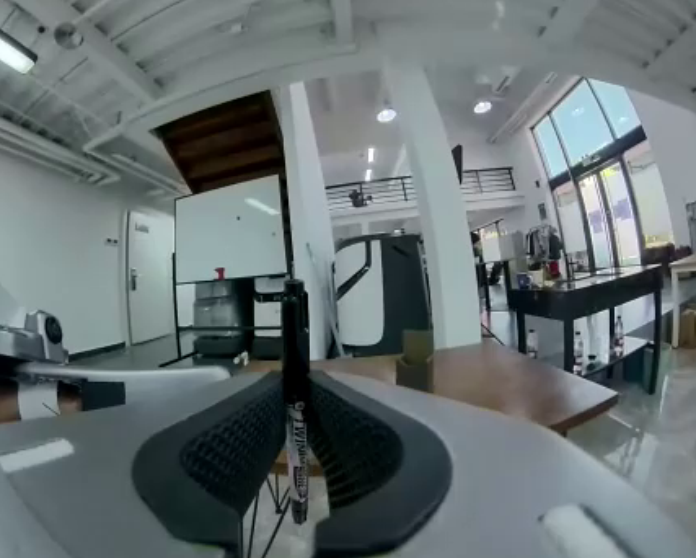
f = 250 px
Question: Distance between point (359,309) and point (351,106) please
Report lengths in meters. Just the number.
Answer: 5.30

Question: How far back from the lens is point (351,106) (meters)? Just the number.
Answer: 4.99

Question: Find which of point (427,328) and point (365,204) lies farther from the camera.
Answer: point (365,204)

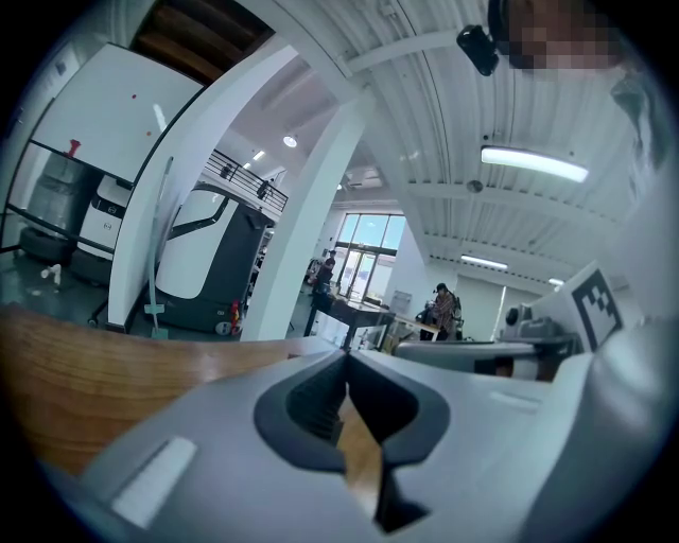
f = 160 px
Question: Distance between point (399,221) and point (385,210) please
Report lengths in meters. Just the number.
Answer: 0.75

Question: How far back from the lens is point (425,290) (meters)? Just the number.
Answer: 4.98

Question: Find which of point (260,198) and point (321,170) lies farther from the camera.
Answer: point (260,198)

